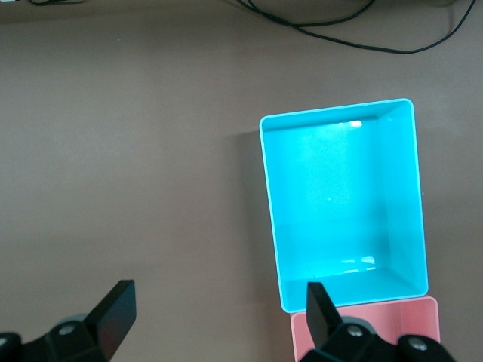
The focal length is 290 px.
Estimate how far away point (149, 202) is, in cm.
56.1
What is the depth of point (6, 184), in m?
0.559
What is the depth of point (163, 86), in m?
0.548
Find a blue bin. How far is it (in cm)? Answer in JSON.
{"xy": [343, 173], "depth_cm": 55.6}
